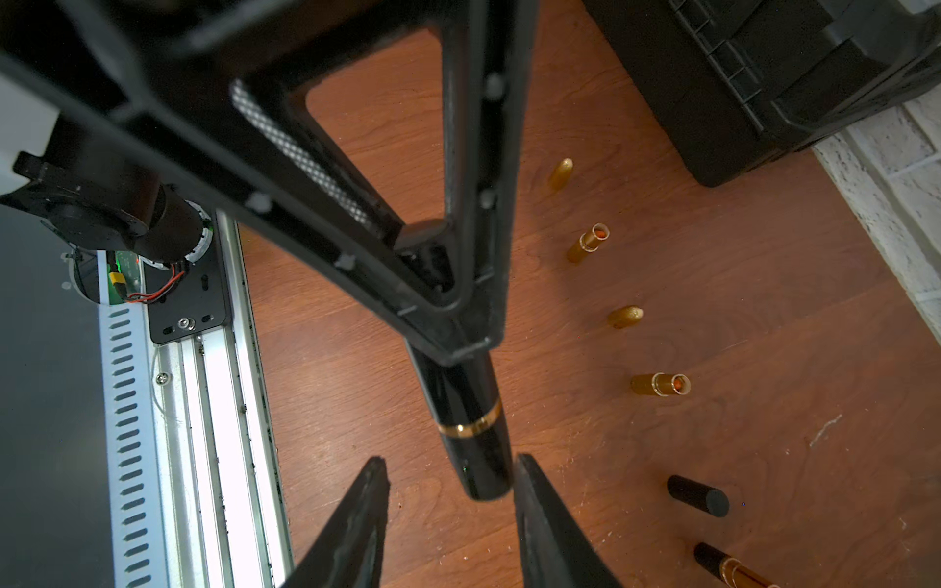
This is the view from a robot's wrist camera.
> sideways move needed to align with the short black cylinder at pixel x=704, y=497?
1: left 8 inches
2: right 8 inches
2
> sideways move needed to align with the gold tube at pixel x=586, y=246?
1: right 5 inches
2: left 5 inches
1
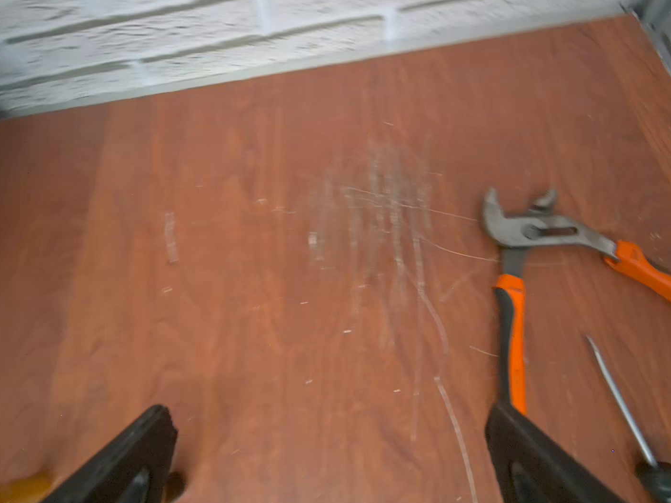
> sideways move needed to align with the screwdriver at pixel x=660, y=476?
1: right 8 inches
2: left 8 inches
1
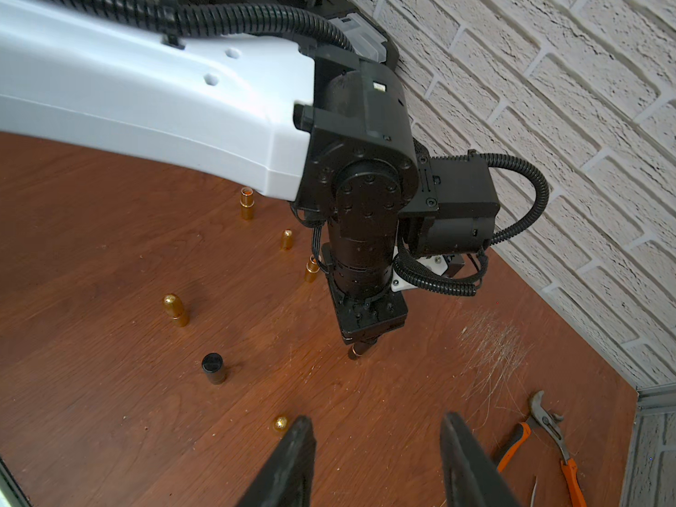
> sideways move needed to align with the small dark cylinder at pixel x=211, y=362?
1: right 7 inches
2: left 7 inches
2
